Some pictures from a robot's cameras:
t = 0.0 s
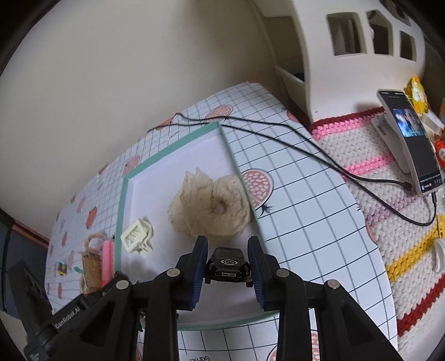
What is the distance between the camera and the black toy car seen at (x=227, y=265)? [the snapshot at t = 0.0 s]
10.4 cm

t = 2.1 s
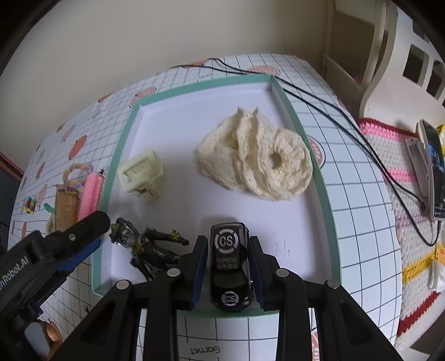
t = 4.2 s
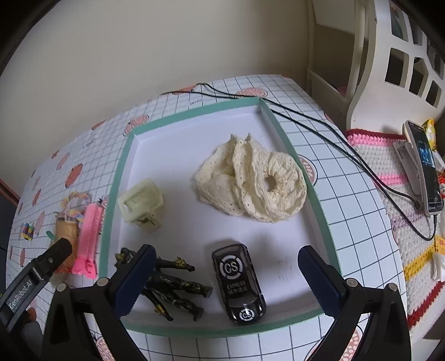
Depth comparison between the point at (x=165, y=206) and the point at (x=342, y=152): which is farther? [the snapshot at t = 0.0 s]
the point at (x=165, y=206)

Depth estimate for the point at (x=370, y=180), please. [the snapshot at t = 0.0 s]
15.7 cm

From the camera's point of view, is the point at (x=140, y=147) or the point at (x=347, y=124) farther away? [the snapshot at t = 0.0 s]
the point at (x=140, y=147)

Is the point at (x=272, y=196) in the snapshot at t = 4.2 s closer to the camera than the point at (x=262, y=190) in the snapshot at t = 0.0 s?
yes

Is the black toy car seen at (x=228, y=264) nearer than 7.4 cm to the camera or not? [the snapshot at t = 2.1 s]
no

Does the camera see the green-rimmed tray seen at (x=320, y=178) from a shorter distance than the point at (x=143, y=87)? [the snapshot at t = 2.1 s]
yes

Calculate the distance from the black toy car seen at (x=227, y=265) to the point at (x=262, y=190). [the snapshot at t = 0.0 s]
13.0 cm

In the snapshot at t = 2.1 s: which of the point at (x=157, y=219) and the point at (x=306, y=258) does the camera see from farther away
the point at (x=157, y=219)

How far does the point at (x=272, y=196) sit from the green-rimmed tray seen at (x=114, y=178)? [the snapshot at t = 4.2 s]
20.3 cm

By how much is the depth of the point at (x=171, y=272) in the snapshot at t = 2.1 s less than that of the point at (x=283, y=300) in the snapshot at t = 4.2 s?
5.1 cm

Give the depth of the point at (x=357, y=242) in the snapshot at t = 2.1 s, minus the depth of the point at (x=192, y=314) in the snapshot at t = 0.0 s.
-3.4 cm

